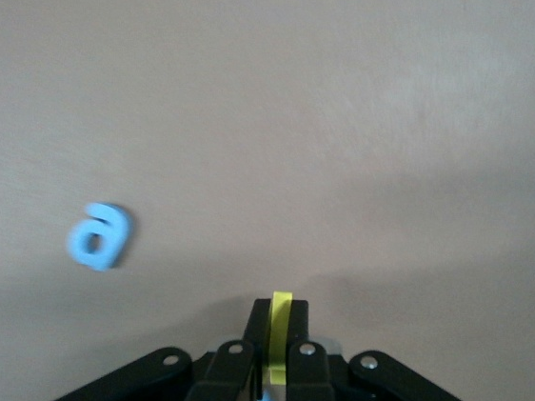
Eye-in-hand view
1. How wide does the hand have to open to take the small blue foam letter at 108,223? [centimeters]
2.5
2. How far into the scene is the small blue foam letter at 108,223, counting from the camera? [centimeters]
19.2
